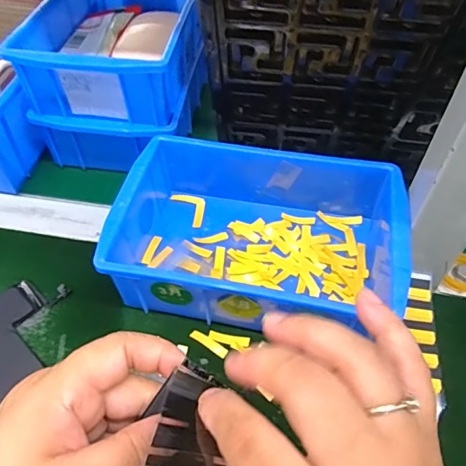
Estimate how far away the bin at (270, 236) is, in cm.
33.7
